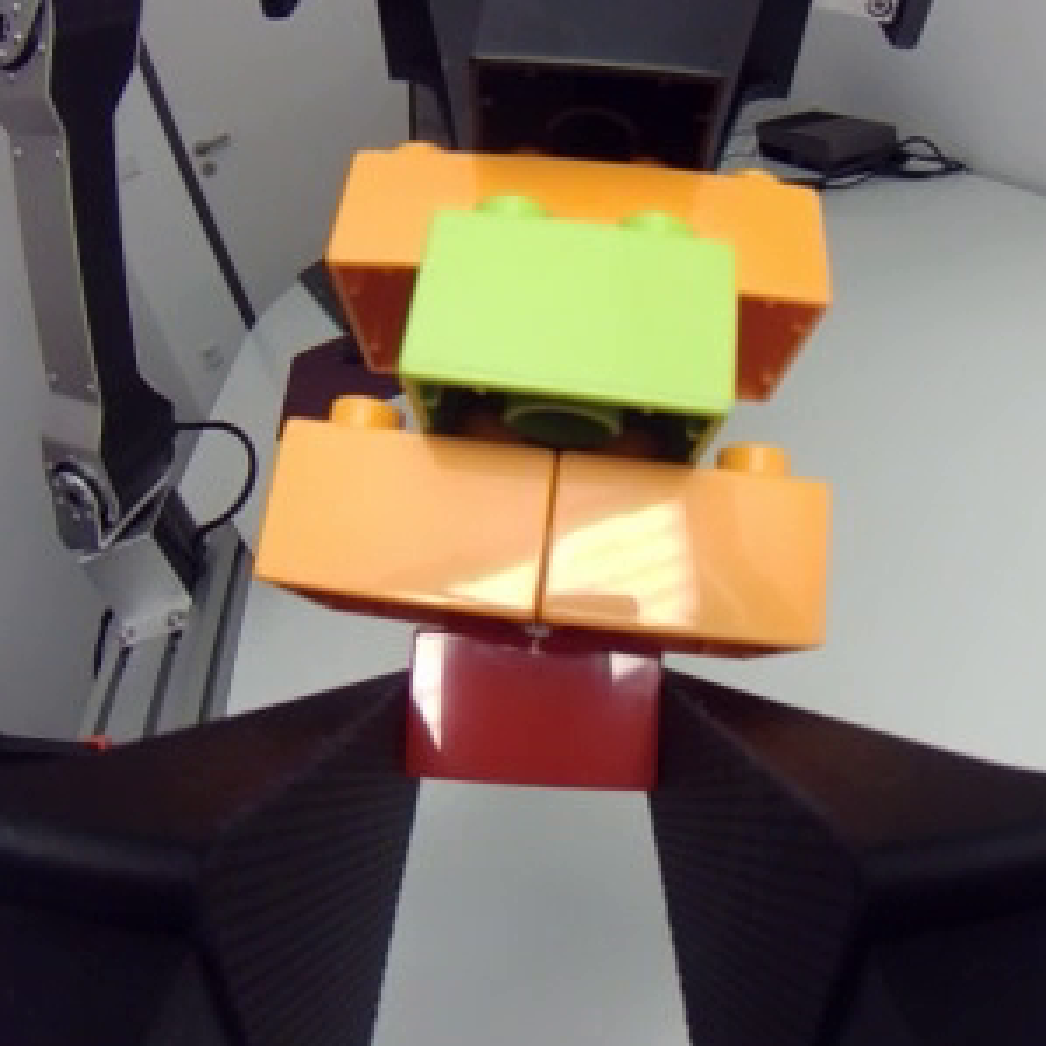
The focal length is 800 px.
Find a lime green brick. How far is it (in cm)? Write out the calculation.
Location: (568, 309)
Opposite edges: (415, 300), (734, 341)
Size in the image = √((734 - 415)² + (341 - 300)²) = 322 px
True size ≈ 3.1 cm
Distance = focal length × true size / size in the image = 800 × 3.1 / 322 = 7.7 cm
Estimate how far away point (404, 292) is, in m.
0.097
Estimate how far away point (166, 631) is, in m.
0.439
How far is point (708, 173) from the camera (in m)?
0.100
